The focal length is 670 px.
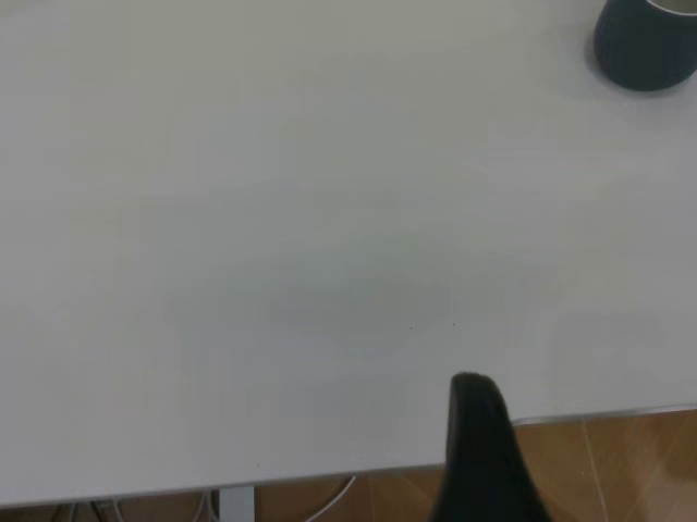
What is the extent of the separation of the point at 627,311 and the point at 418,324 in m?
0.154

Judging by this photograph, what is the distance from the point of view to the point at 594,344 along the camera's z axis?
1.591 feet

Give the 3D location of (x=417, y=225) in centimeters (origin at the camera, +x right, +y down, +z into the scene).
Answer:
(4.9, -3.4, 52.8)

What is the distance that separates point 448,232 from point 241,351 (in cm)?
18.4

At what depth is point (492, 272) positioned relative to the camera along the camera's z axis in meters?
0.510

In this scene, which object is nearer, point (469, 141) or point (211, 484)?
point (211, 484)

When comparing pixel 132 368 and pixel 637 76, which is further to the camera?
pixel 637 76

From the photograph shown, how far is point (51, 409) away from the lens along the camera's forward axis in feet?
1.535

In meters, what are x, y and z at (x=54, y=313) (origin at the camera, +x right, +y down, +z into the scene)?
(-0.222, 0.033, 0.498)

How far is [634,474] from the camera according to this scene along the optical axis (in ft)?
4.408

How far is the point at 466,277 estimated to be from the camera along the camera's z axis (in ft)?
1.666

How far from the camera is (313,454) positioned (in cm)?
45.3

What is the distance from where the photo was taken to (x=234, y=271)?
20.15 inches

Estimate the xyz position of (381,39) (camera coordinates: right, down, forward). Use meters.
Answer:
(0.023, -0.209, 0.610)

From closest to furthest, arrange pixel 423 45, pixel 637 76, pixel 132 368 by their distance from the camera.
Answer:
pixel 132 368
pixel 637 76
pixel 423 45

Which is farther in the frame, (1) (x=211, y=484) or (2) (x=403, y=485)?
(2) (x=403, y=485)

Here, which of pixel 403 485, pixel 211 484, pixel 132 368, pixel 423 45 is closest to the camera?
pixel 211 484

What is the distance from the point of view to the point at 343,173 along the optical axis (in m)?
0.549

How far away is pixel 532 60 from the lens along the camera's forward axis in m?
0.598

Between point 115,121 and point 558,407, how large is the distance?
1.390ft

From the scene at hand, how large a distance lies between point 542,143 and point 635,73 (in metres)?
0.094

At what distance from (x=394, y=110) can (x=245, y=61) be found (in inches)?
5.62

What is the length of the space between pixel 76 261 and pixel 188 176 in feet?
0.359
